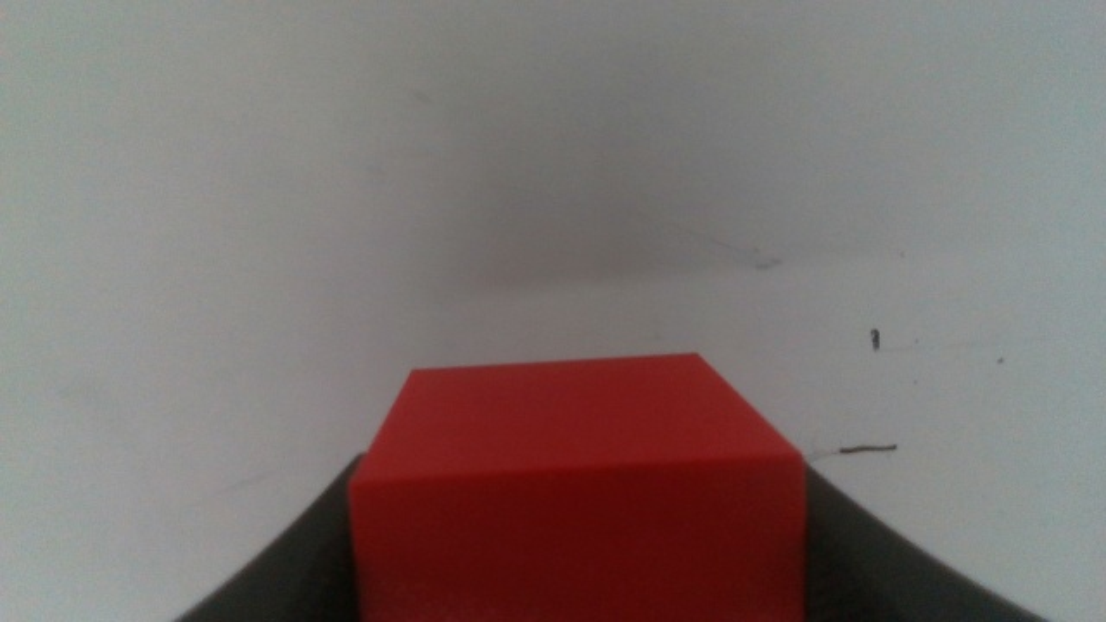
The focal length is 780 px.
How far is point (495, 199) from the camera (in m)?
0.177
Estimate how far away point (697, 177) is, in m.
0.182
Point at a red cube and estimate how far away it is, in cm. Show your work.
Position in the image: (578, 486)
Opposite edges: (349, 488), (802, 488)
Size in pixels = 802 - 349 = 453 px
Actual size ≈ 5.5 cm
Distance = focal length · actual size / size in pixels = 780 · 5.5 / 453 = 9.5 cm
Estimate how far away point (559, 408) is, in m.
0.128
